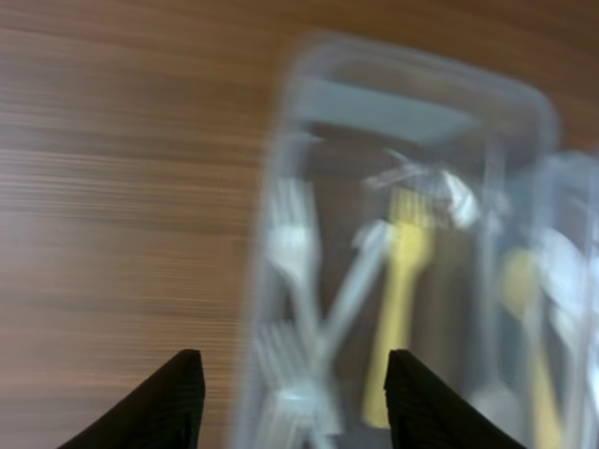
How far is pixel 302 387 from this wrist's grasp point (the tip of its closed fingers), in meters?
0.185

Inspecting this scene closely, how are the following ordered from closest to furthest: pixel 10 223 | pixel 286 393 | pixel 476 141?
1. pixel 10 223
2. pixel 286 393
3. pixel 476 141

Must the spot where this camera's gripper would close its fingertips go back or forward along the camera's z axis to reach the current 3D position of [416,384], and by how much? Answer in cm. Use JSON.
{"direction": "back", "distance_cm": 2.2}

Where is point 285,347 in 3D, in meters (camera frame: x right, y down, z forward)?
(-0.009, 0.080, 0.263)

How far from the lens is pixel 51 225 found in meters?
0.232

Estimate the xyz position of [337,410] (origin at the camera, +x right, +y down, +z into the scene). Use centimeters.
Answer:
(2.6, 12.5, 27.1)

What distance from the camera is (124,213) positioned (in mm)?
241

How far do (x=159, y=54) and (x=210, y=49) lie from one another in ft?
0.102

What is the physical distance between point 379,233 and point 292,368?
0.107 metres

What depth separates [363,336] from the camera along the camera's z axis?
27.5 centimetres

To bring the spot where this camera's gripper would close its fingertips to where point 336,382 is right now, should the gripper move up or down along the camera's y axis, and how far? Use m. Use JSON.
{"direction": "down", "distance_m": 0.072}

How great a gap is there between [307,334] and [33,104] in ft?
0.706

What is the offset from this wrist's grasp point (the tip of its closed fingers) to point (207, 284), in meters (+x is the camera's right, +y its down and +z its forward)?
(-0.056, 0.004, 0.157)

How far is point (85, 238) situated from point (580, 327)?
36.5 centimetres

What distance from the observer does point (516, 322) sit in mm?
303

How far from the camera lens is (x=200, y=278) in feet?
0.823

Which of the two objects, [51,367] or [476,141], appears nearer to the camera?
[51,367]

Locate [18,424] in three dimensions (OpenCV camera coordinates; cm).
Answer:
(-16.0, 11.4, 22.7)

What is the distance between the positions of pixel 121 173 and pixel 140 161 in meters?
0.013

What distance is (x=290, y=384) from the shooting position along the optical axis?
0.263 metres

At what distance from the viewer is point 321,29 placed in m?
0.270

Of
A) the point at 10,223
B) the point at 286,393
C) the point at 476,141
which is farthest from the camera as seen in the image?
the point at 476,141

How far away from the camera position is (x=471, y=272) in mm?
295

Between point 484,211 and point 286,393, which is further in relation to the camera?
point 484,211

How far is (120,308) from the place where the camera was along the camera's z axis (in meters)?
0.240
